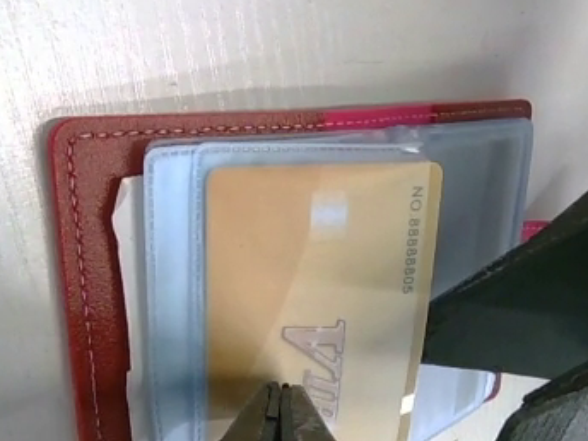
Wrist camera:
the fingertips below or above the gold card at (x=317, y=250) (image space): below
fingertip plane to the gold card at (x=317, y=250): 0.7 inches
